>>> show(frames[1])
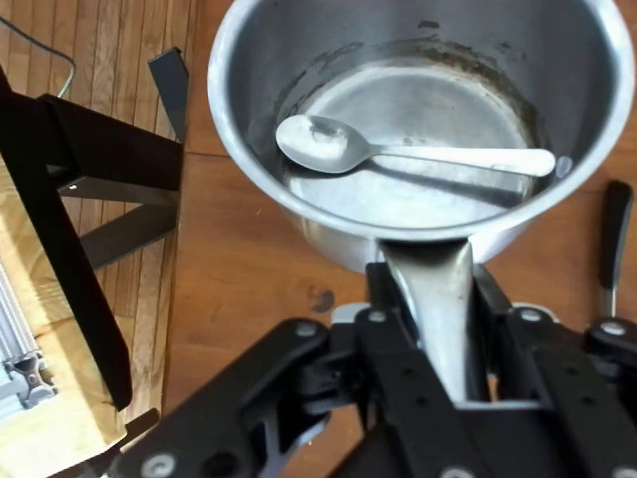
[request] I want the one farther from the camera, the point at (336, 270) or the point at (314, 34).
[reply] the point at (336, 270)
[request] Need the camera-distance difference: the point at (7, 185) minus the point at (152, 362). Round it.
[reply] about -75 centimeters
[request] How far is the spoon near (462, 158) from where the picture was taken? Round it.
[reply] about 18 centimeters
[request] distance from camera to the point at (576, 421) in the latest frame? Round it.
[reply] about 8 centimeters
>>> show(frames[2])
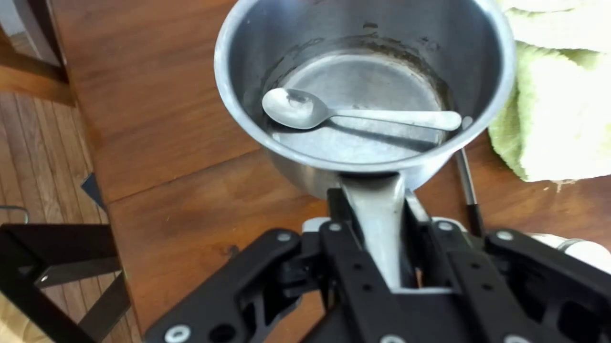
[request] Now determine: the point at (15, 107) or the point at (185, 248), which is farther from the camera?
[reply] the point at (15, 107)
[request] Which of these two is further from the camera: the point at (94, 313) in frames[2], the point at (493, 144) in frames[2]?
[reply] the point at (94, 313) in frames[2]
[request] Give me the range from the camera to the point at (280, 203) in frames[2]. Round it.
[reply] about 38 centimeters
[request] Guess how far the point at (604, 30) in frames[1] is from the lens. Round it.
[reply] about 16 centimeters
